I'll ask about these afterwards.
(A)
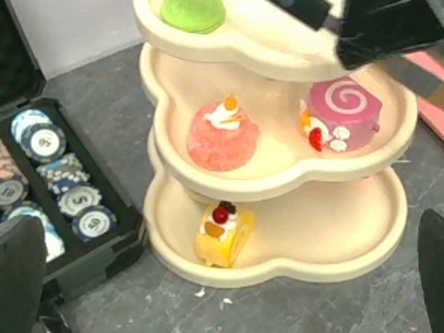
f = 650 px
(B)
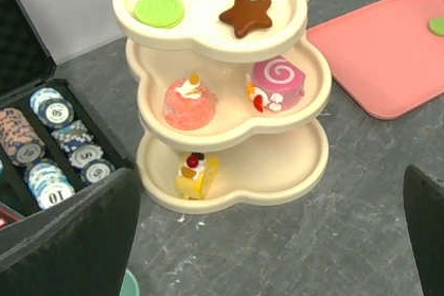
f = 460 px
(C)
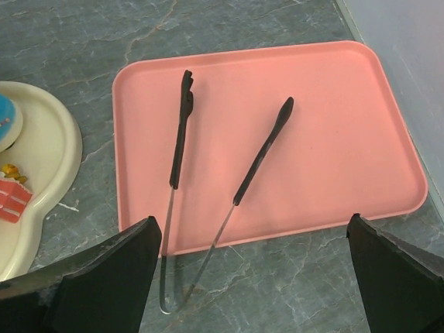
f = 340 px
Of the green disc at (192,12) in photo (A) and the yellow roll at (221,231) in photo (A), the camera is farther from the yellow roll.
